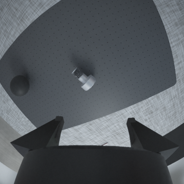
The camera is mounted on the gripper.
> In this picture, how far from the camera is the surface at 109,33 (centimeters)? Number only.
16.6
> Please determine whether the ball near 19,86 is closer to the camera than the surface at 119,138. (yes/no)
yes
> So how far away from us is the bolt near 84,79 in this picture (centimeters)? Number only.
18.9
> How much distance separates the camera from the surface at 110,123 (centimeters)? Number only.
27.0
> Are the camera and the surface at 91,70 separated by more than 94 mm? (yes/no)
yes
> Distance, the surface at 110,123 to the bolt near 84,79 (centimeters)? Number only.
14.7
